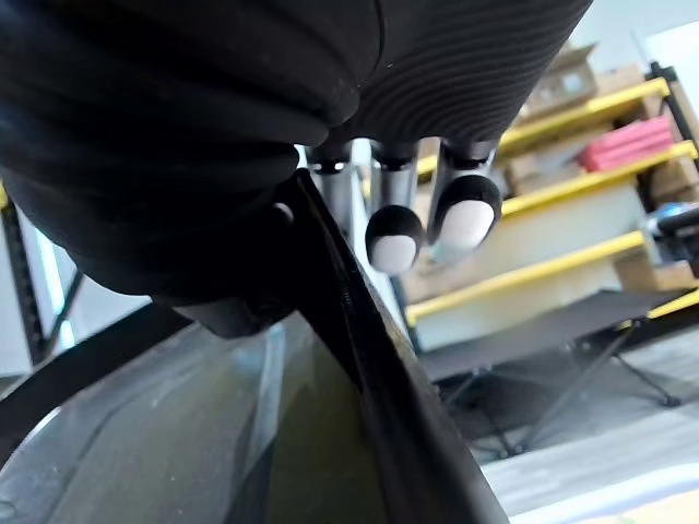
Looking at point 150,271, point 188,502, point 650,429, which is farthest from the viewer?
point 650,429

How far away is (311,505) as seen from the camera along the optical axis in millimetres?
72

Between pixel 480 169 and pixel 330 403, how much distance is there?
3.70 inches

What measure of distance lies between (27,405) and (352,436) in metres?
0.219

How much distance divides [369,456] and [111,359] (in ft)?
0.520

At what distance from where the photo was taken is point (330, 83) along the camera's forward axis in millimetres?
57

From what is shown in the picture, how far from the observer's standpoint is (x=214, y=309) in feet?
0.271

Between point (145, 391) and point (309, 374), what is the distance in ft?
0.315

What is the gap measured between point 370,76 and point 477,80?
0.027 metres

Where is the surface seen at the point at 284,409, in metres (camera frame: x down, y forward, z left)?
(0.036, 0.087, 0.015)

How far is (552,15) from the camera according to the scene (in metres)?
0.066

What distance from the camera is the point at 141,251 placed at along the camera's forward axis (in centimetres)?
6.4

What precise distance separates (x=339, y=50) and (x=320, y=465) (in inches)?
3.22

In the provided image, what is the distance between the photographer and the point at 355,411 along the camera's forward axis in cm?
7.2

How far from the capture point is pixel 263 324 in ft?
0.293

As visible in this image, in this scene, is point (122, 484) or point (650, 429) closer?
point (122, 484)

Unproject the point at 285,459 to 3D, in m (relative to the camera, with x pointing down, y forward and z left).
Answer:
(0.045, 0.081, 0.014)

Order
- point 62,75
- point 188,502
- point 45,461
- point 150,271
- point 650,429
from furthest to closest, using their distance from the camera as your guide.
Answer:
point 650,429 > point 45,461 > point 188,502 > point 150,271 > point 62,75

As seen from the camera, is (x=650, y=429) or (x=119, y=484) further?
(x=650, y=429)

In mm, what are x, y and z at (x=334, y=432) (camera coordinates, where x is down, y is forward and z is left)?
(36, 75, 2)

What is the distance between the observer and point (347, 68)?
0.058 meters

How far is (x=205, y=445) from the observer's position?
102mm
